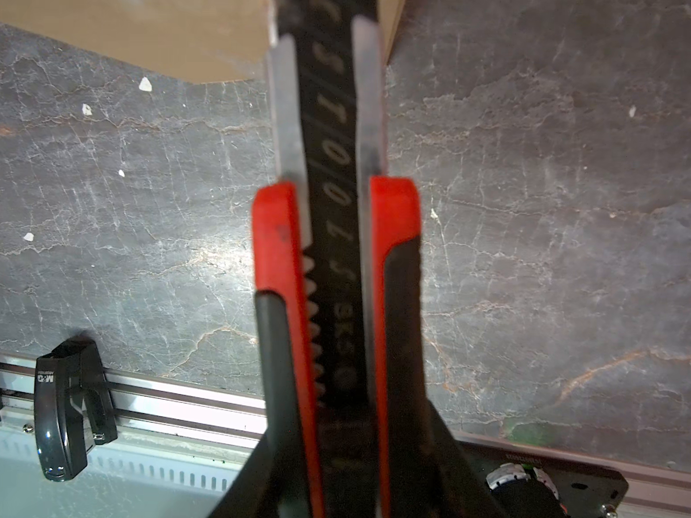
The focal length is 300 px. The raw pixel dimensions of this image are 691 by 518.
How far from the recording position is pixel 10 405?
31.1cm

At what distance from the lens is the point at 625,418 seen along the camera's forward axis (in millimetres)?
267

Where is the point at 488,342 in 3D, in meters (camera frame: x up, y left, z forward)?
(-0.065, -0.121, 0.252)

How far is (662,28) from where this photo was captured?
17.3cm

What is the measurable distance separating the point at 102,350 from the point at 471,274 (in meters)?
0.330

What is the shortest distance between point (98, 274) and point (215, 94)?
0.570ft

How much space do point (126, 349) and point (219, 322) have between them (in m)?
0.095

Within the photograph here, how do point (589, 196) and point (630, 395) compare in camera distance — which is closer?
point (589, 196)

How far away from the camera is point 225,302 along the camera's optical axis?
0.255 m

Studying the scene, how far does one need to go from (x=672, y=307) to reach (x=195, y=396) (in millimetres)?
413

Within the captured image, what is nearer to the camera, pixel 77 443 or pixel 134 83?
pixel 134 83

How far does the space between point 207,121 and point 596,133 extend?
26.6 cm

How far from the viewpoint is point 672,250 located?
0.710 feet

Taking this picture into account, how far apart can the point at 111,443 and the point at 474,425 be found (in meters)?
0.362

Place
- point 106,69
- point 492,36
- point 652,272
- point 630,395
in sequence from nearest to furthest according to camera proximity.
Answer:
point 492,36
point 106,69
point 652,272
point 630,395

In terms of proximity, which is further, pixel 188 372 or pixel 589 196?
pixel 188 372

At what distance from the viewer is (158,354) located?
278 millimetres

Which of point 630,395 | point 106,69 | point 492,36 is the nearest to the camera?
point 492,36

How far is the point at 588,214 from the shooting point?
212 mm

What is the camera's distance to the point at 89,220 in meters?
0.239

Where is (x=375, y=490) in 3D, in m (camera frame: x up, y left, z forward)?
(-0.044, -0.006, 0.061)

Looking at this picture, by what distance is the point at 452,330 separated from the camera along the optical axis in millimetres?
250

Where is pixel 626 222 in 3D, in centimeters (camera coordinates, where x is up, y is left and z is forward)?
(2.5, -20.5, 21.2)
